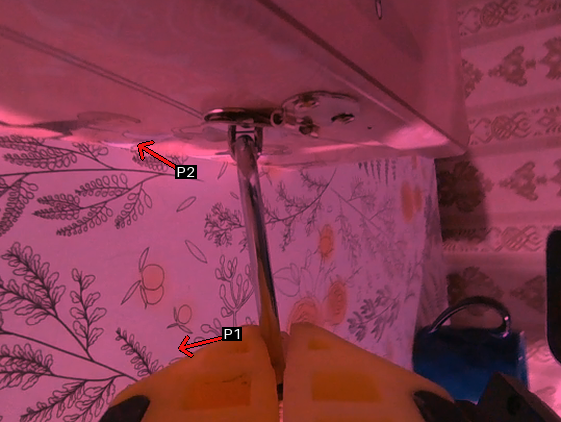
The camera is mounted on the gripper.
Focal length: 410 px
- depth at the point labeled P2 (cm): 12.6
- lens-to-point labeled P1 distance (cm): 14.5
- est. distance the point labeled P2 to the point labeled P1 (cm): 7.3
